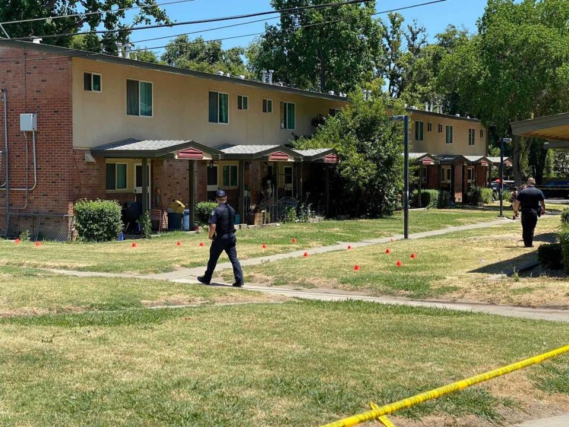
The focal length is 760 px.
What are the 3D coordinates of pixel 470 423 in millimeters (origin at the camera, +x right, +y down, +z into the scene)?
(1531, 1726, 6227)

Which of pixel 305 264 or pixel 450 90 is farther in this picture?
pixel 450 90

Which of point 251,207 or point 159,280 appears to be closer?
point 159,280

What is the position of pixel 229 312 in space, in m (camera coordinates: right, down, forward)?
(-0.79, 1.41, 10.80)

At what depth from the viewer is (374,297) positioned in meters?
13.8

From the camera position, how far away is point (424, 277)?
14.9 meters

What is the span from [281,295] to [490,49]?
32754mm

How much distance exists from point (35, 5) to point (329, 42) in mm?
24429

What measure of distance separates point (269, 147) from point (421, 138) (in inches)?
796

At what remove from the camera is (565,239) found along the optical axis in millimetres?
13789

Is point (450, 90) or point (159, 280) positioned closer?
point (159, 280)

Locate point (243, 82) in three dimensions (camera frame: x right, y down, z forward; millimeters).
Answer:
(-1589, -5139, 29672)

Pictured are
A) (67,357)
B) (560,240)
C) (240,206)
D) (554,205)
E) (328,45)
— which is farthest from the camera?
(328,45)

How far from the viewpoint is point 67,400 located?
606 centimetres

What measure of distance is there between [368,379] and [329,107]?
3201cm

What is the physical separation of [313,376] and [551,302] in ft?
21.9

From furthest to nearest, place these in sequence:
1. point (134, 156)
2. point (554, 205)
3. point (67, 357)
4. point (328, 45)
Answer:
point (328, 45) → point (554, 205) → point (134, 156) → point (67, 357)

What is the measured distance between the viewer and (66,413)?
577 cm

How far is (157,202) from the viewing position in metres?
26.6

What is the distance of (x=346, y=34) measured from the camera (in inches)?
2274

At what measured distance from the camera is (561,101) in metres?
43.0

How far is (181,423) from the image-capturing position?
5.67 m

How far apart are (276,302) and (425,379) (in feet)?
17.8
